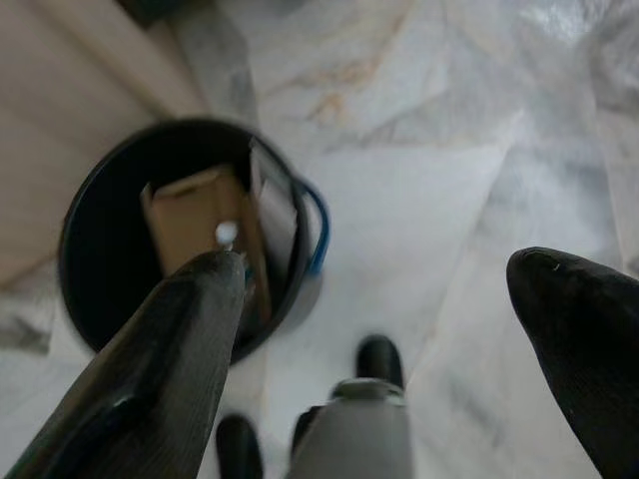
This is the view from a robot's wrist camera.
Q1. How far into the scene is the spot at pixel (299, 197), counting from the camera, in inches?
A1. 16.5

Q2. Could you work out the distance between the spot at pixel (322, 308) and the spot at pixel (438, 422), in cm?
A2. 23.8

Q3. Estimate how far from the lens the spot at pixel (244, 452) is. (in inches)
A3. 23.9

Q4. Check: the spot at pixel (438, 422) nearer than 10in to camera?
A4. no

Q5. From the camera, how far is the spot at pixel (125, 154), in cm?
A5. 48.1

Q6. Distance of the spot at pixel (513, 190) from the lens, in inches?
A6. 25.5

